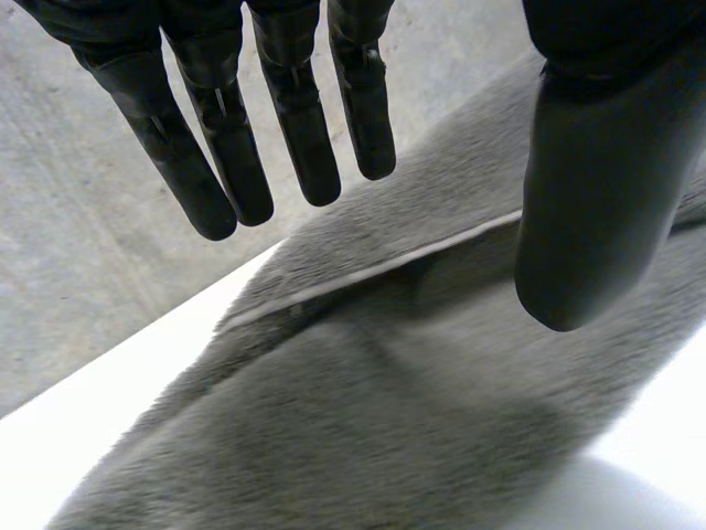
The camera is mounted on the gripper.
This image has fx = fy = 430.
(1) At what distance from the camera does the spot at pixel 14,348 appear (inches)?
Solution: 20.2 in
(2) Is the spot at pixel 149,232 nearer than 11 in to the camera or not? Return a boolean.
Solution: false
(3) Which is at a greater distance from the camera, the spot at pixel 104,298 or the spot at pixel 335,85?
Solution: the spot at pixel 335,85
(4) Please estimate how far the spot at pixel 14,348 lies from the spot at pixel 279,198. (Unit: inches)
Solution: 16.0 in
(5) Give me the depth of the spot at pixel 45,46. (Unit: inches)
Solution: 21.0 in
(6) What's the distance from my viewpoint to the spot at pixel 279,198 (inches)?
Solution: 28.2 in
